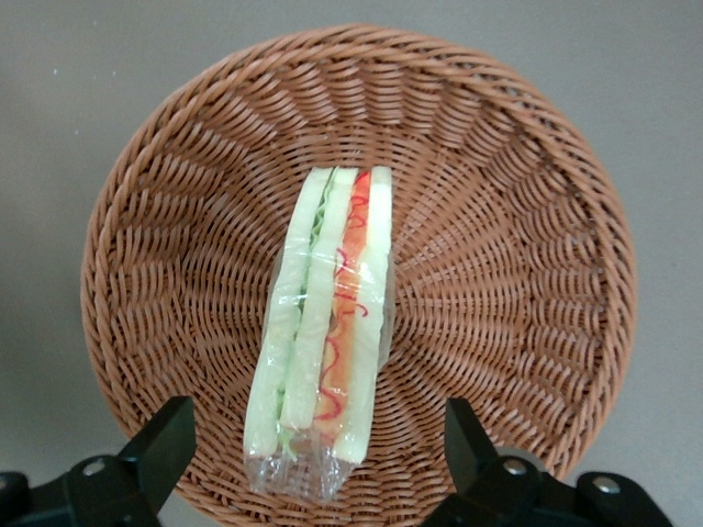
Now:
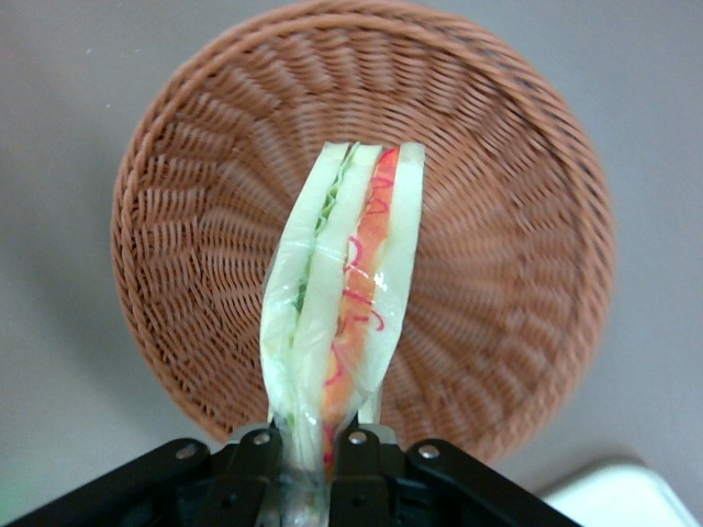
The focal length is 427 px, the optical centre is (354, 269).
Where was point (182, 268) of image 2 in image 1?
[163, 314]
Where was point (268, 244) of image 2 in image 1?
[257, 286]
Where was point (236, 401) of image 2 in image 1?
[225, 463]
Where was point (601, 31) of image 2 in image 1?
[600, 73]
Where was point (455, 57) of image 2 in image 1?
[473, 94]
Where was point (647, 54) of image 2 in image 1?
[643, 97]
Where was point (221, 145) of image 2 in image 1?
[210, 179]
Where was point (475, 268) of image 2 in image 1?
[483, 308]
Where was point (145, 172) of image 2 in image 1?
[126, 209]
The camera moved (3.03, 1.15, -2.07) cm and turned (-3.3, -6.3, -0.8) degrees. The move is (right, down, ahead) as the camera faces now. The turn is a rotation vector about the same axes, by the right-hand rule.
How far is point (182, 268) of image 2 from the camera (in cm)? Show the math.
Same point in image 1: (163, 314)
Lens distortion: small
Without the rotation = (163, 314) rotated by (3.3, 6.3, 0.8) degrees = (217, 286)
Parallax in x = 217 - 182 = 35 px
Pixels from centre = 217 - 354 = -137 px
Depth = (focal length · move right - pixels from centre · move ahead) / parallax = (427 · 3.03 - (-137) · (-2.07)) / 35 = (1293.81 - 283.59) / 35 = 1010.22 / 35 = 28.9 cm
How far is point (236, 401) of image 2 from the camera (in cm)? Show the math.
Same point in image 1: (225, 463)
Lens distortion: small
Without the rotation = (225, 463) rotated by (3.3, 6.3, 0.8) degrees = (275, 428)
Parallax in x = 275 - 236 = 39 px
Pixels from centre = 275 - 354 = -79 px
Depth = (focal length · move right - pixels from centre · move ahead) / parallax = (427 · 3.03 - (-79) · (-2.07)) / 39 = (1293.81 - 163.53) / 39 = 1130.28 / 39 = 29.0 cm
